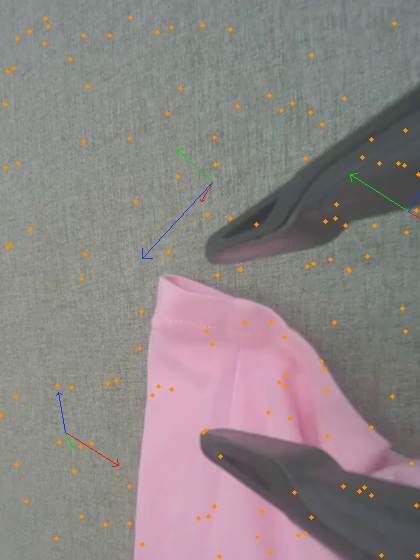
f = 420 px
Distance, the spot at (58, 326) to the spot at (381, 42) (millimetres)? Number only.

161

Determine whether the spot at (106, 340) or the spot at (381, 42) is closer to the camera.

spot at (381, 42)

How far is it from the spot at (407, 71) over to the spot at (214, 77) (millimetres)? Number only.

62

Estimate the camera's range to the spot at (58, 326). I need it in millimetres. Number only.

196

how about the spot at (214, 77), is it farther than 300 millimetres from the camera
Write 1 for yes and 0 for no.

0

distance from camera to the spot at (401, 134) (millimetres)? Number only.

68

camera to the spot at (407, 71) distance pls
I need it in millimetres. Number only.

137

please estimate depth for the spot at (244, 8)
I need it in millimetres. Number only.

158

